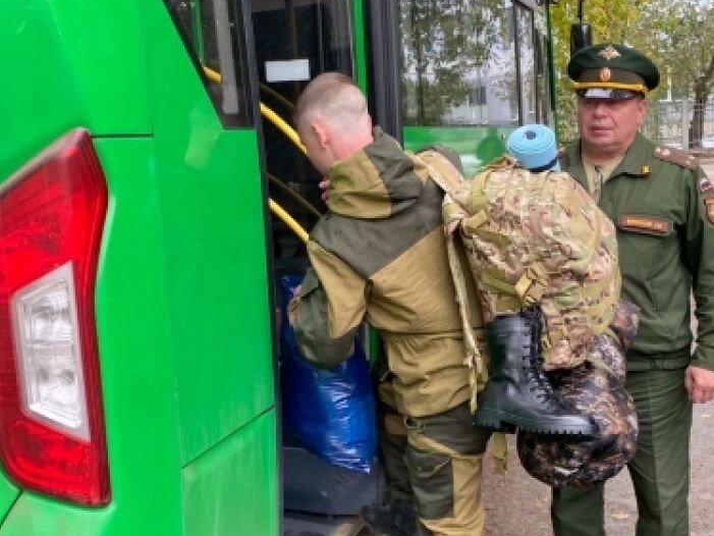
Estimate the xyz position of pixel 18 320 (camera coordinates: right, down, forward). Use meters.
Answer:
(-0.67, 0.11, 2.04)

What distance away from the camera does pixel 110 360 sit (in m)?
2.05

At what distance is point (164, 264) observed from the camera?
2.15 metres

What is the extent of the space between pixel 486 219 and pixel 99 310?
1072 mm

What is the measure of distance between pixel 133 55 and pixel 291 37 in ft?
5.94

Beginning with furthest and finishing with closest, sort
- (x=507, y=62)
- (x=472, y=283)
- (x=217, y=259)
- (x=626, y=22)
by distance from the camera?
(x=626, y=22)
(x=507, y=62)
(x=472, y=283)
(x=217, y=259)

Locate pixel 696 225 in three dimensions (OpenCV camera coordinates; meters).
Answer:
(1.13, -0.14, 3.36)

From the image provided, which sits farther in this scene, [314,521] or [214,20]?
[314,521]

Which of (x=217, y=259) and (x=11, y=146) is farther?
(x=217, y=259)

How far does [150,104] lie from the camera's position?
213 centimetres

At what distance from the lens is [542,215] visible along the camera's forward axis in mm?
2641

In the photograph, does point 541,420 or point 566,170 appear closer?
point 541,420

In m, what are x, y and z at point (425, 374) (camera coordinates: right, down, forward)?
(0.19, 0.30, 2.89)

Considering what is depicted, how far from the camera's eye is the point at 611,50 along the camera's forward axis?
3.46 m

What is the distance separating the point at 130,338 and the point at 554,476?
134 centimetres

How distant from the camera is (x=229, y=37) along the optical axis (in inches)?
101

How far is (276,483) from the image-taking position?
2.73 metres

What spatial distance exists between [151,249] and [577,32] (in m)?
5.79

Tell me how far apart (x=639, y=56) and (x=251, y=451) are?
1906 millimetres

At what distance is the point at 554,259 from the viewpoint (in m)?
2.65

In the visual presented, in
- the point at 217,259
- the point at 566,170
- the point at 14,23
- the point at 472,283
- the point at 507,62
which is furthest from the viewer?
the point at 507,62

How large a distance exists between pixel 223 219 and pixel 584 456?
3.89ft

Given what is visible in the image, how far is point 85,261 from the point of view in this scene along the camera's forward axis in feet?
6.64
